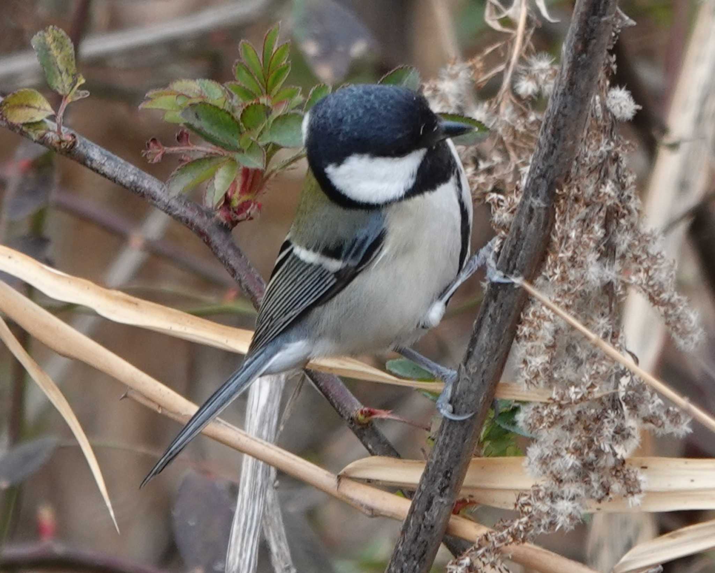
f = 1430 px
farthest of the green foliage sprig at (235,128) and the perched bird at (359,239)	perched bird
the green foliage sprig at (235,128) est. width (inches)	1.9
the perched bird at (359,239) grasp width (inches)	2.0
